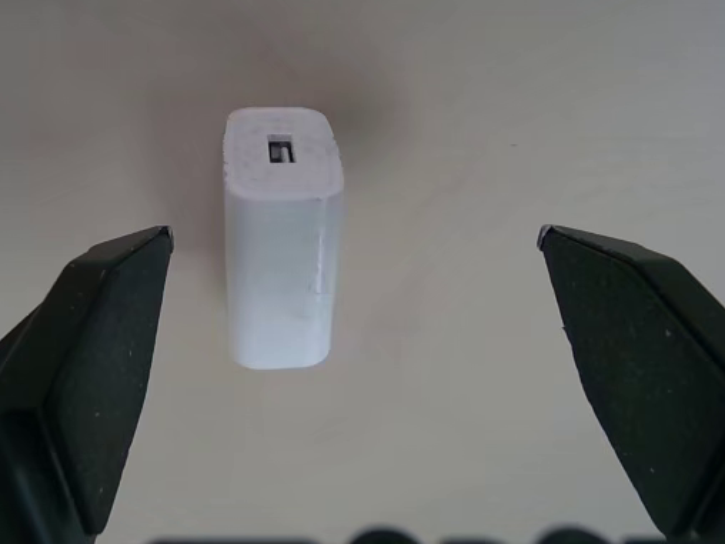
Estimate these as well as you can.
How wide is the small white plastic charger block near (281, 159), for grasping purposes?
Approx. 0.022 meters
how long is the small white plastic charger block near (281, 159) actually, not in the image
Approx. 0.056 meters
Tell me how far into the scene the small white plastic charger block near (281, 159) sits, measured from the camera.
Approx. 0.108 meters
